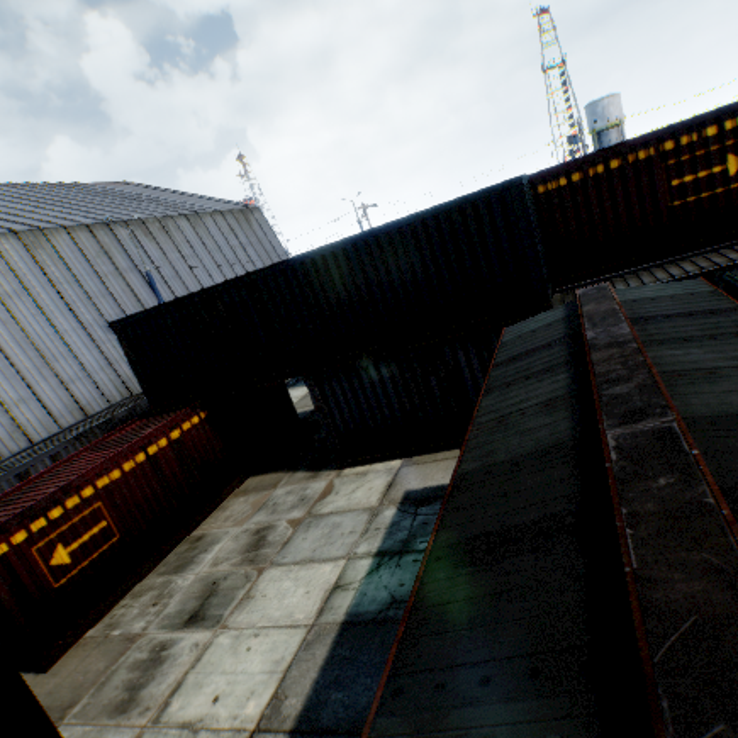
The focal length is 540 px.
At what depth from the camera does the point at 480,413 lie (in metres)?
6.23

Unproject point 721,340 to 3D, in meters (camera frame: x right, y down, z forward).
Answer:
(3.78, -0.29, 5.73)

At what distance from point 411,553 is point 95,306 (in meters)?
24.2

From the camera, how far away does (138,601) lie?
12.1 m

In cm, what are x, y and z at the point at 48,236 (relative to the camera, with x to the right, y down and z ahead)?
(-1571, -635, 2788)

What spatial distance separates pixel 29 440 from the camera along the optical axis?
2238 cm

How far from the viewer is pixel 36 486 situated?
43.8ft

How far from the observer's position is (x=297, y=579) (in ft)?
35.3

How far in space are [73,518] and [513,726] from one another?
1227 centimetres

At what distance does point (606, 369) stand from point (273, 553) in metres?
9.23

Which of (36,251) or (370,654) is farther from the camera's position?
(36,251)

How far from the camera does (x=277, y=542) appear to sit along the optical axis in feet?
41.5

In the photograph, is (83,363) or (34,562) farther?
(83,363)

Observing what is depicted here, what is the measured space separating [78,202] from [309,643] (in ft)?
119

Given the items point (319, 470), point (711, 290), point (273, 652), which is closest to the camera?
point (711, 290)

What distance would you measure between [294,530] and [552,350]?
8254mm

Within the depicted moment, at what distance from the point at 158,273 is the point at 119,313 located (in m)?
4.79

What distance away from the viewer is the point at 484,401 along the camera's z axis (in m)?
6.58

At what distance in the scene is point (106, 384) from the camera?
2665 centimetres

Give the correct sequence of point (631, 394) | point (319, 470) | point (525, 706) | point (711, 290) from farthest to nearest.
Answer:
point (319, 470) > point (711, 290) > point (631, 394) > point (525, 706)

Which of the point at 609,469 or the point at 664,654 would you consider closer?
the point at 664,654

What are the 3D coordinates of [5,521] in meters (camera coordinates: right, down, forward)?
(-7.14, 3.06, 10.72)

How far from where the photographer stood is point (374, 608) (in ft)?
29.7
